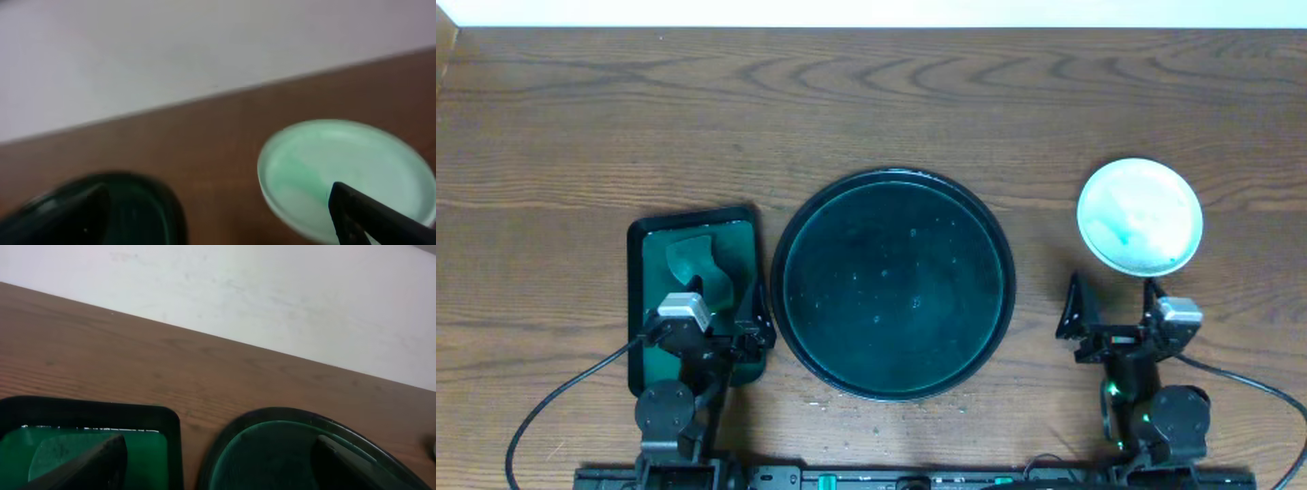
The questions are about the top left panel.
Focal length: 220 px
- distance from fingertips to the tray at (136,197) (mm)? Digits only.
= 293
